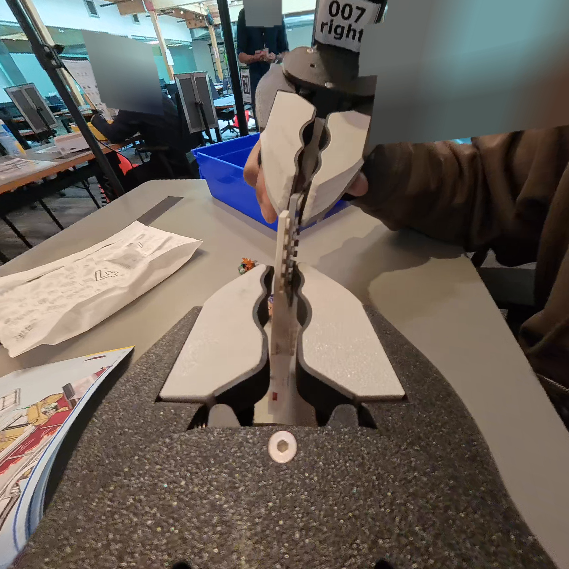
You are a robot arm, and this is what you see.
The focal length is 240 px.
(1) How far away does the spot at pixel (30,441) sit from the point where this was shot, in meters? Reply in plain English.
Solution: The spot at pixel (30,441) appears at a camera distance of 0.162 m.
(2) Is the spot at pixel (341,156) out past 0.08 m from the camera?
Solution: yes
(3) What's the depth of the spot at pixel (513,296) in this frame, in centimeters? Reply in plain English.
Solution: Looking through the camera, the spot at pixel (513,296) is about 36.9 cm away.
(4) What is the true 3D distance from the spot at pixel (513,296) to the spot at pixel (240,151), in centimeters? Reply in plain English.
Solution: Taking depth into account, the spot at pixel (513,296) and the spot at pixel (240,151) are 61.2 cm apart.
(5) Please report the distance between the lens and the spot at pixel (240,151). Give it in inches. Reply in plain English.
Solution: The camera is separated from the spot at pixel (240,151) by 22.8 in.
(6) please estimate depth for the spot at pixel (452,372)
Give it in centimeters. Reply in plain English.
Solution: From where the picture was taken, the spot at pixel (452,372) is about 21.9 cm away.
